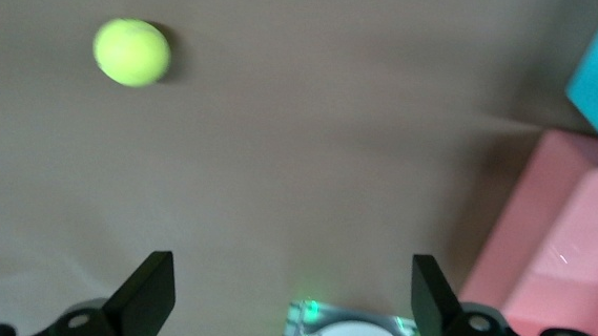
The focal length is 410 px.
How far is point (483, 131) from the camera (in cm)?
46.2
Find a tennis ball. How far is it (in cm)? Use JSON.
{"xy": [132, 53], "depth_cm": 37.9}
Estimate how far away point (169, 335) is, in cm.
64.0
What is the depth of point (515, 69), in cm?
42.9
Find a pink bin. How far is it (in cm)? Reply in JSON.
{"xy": [569, 255], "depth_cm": 53.2}
